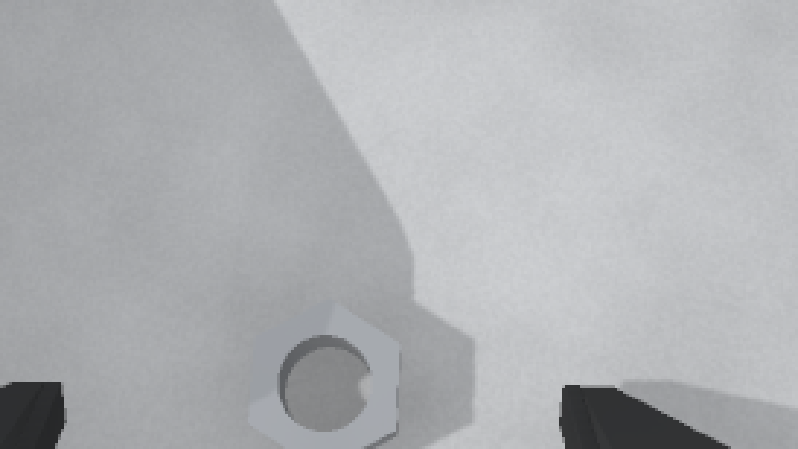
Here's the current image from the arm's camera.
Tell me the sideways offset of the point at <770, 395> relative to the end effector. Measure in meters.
0.062 meters right.
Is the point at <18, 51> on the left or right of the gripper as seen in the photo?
Left.
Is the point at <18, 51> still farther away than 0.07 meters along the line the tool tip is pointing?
Nope.
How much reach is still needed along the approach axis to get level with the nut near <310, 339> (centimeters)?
About 0.5 centimeters.
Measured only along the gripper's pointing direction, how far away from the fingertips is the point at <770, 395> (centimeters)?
About 0.5 centimeters.
